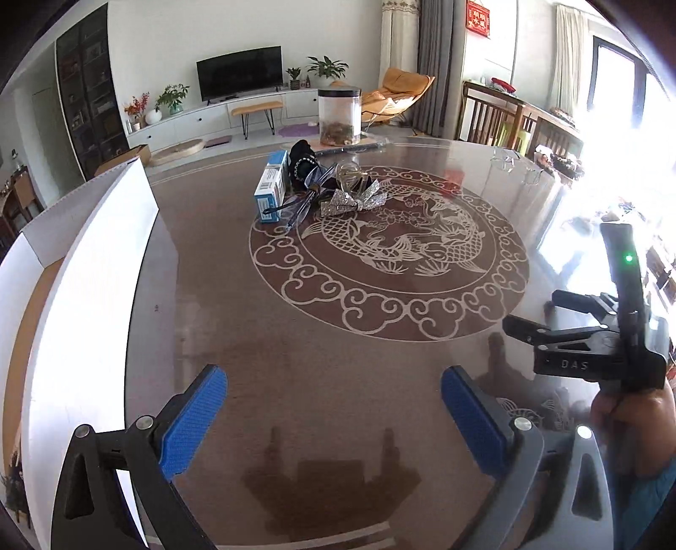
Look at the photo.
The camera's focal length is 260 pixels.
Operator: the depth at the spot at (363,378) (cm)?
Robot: Looks like 18.3 centimetres.
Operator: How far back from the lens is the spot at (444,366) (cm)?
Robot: It's about 18.7 centimetres away.
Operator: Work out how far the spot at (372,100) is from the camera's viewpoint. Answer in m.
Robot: Looks like 1.493 metres.
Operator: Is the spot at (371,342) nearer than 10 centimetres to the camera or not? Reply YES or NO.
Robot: NO.
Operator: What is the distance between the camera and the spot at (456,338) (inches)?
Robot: The spot at (456,338) sits about 8.0 inches away.
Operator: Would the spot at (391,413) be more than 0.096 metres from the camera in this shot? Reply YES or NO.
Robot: YES.
